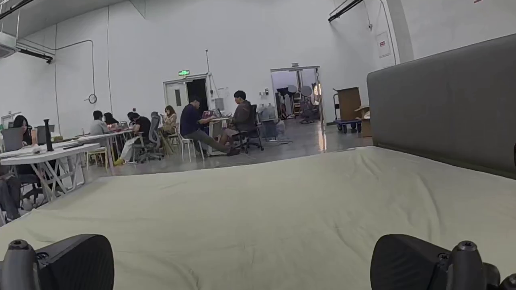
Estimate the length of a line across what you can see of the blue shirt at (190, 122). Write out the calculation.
True size ~ 54.8 cm
Endpoints: (190, 103), (190, 133)
Apparent size = 133 - 103 = 30 px
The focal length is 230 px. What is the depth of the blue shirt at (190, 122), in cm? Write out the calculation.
Distance from the camera = focal length * true size / apparent size = 230 * 54.8 / 30 = 420.1 cm
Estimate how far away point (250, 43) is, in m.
7.118
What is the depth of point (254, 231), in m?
0.594
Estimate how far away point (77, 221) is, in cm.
68.4
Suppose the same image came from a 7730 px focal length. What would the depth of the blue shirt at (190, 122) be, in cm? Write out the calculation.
Distance from the camera = focal length * true size / apparent size = 7730 * 54.8 / 30 = 14120.1 cm
